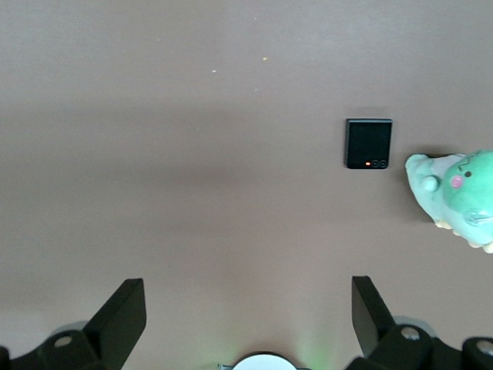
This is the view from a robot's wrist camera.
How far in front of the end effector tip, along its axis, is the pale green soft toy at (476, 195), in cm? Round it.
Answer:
Along where the gripper points, the separation between its tips and the pale green soft toy at (476, 195) is 27 cm.
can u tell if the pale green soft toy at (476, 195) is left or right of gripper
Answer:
Relative to my fingers, the pale green soft toy at (476, 195) is on my right.
